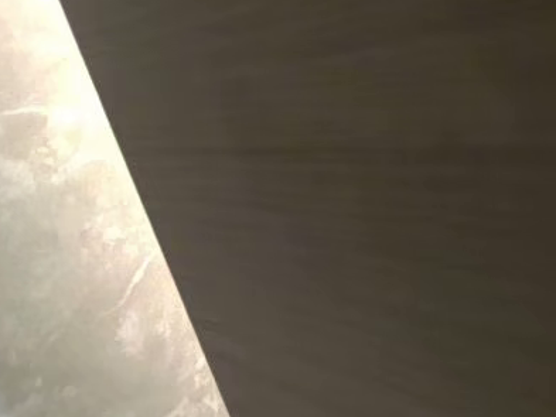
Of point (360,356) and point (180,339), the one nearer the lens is point (360,356).
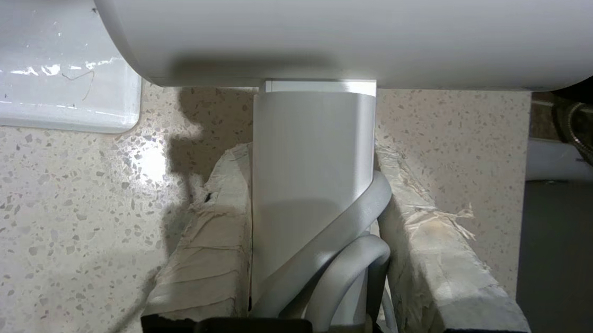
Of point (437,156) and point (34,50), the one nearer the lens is point (34,50).
